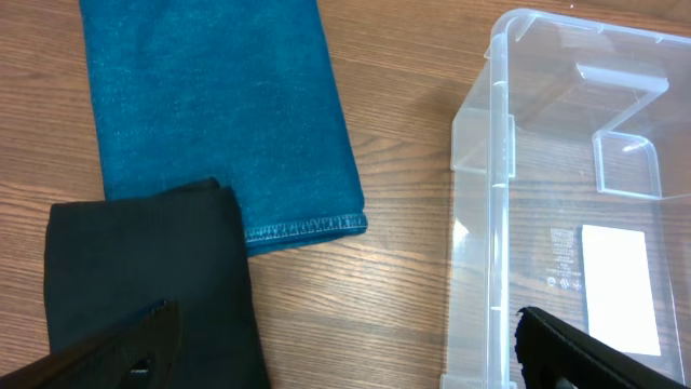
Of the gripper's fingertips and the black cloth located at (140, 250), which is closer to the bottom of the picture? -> The gripper's fingertips.
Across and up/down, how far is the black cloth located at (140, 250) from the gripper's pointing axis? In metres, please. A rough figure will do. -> 0.15 left, then 0.08 down
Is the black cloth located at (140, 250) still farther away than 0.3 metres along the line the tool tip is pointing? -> No.
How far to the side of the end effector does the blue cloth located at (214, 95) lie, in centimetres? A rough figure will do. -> 12 left
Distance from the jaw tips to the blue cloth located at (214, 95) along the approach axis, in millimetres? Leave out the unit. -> 260
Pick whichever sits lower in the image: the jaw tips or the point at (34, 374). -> The point at (34, 374).
